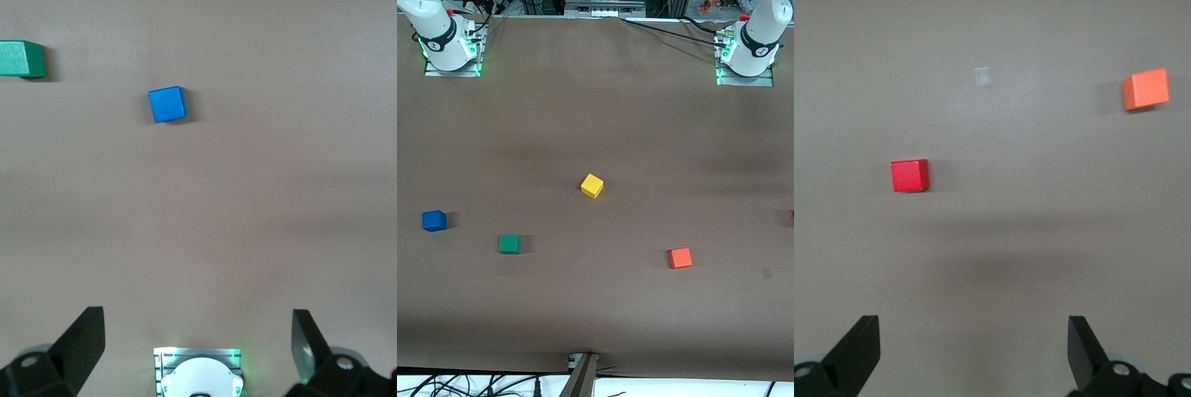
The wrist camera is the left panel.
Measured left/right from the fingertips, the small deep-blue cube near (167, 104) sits 73 mm left.
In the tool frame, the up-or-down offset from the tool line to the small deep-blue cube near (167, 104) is 169 mm up.
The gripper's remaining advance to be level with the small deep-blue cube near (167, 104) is 363 mm.
